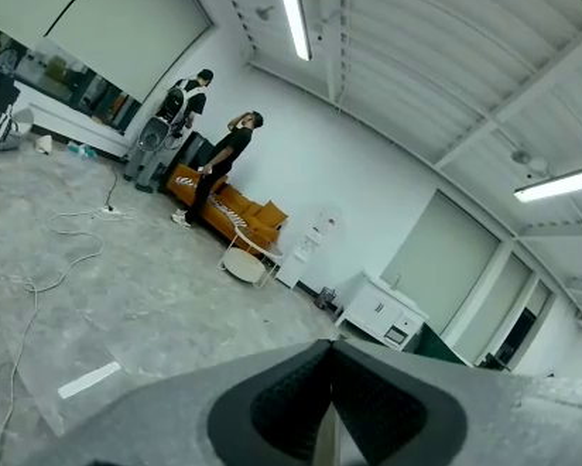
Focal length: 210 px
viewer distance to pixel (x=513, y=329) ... 99.6 inches
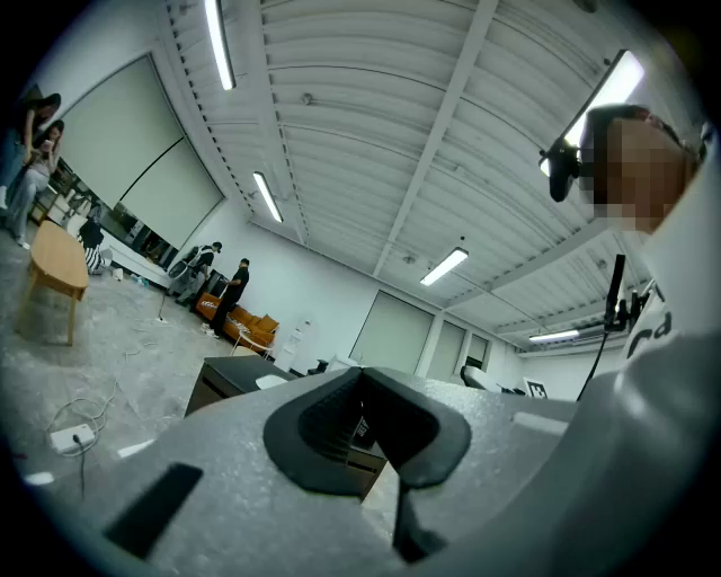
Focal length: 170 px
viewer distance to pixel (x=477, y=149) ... 44.0 inches
